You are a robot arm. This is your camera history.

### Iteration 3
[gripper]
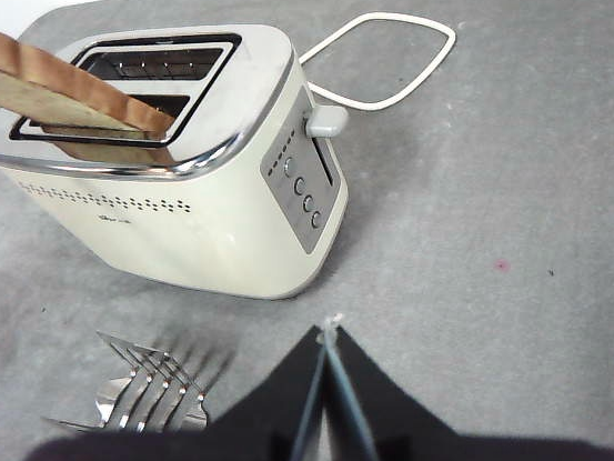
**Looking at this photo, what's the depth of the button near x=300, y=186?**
37.7cm, roughly.

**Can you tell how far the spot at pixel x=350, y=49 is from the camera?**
Approximately 63.8cm.

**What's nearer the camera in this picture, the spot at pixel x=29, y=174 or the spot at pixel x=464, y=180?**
The closer one is the spot at pixel x=29, y=174.

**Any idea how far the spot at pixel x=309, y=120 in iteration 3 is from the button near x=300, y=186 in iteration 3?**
approx 4.8cm

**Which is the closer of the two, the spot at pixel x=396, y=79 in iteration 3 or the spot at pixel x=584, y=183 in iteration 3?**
The spot at pixel x=584, y=183 in iteration 3 is nearer the lens.


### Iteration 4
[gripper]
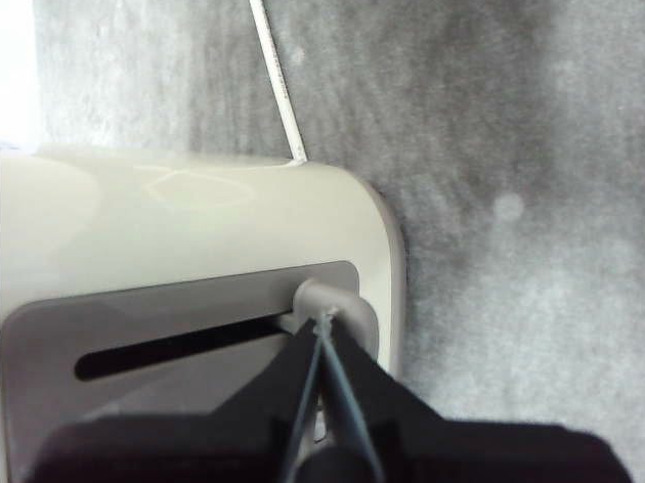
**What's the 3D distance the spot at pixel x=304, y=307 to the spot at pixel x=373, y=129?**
Best guess: 11.0cm.

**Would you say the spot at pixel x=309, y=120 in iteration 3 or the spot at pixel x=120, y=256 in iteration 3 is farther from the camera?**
I'd go with the spot at pixel x=120, y=256 in iteration 3.


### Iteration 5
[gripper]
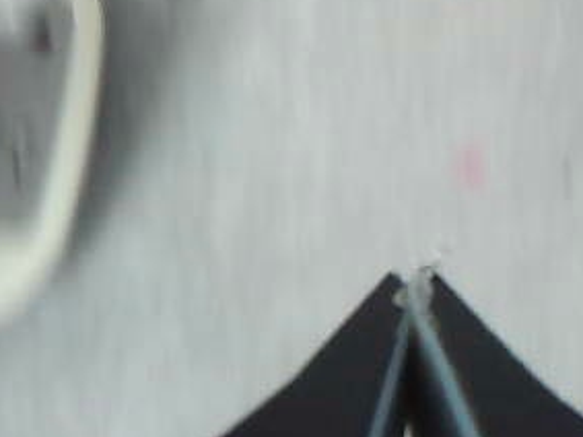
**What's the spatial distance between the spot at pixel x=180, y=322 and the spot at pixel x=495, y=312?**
Just about 12.1cm.

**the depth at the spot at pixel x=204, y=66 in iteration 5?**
Approximately 37.7cm.

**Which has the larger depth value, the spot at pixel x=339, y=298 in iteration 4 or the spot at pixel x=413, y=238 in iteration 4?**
the spot at pixel x=413, y=238 in iteration 4

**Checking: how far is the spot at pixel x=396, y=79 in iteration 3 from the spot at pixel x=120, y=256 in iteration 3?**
About 35.4cm.

